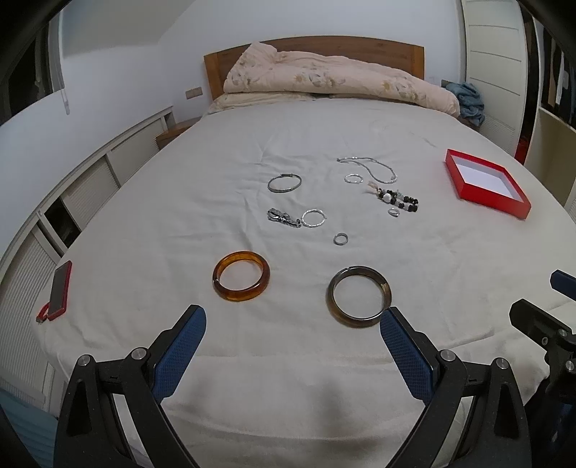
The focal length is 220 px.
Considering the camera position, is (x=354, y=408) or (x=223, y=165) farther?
(x=223, y=165)

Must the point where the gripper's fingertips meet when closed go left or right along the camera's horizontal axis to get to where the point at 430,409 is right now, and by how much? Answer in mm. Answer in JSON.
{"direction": "right", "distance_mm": 40}

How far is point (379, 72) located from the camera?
3.545 ft

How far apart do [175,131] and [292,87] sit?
1009mm

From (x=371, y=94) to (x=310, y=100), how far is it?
39.9 centimetres

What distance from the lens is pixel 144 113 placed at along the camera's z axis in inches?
48.46

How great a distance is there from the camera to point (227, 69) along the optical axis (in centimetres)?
133.6

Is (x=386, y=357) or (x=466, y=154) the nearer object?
(x=386, y=357)

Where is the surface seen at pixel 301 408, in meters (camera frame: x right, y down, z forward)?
(0.009, 0.146, 0.158)

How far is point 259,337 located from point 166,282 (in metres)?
0.165

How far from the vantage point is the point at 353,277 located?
10.08 inches

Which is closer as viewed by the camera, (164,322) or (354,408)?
(354,408)

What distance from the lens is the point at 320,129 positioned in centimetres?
67.7

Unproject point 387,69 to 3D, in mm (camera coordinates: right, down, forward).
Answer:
(697, -1271, 1123)

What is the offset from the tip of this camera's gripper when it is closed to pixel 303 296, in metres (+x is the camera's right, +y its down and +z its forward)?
(0.013, 0.025, 0.115)

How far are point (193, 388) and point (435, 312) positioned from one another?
0.274m

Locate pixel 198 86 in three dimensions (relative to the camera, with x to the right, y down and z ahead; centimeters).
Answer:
(-82.7, -138.7, 146.1)

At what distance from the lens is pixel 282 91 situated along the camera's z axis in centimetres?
119.4

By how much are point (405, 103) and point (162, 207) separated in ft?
4.990

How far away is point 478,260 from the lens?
243 mm

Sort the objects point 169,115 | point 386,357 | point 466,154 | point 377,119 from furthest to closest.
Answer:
point 169,115, point 377,119, point 466,154, point 386,357

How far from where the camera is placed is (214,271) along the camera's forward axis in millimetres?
273

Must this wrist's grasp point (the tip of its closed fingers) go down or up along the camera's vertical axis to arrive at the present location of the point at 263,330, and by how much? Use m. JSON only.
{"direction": "down", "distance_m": 0.056}

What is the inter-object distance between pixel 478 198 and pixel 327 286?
14.86 inches

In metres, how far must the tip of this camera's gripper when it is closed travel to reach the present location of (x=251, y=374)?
0.113

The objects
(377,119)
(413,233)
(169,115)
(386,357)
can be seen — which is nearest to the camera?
(386,357)

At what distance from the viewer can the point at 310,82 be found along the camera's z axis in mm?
1107
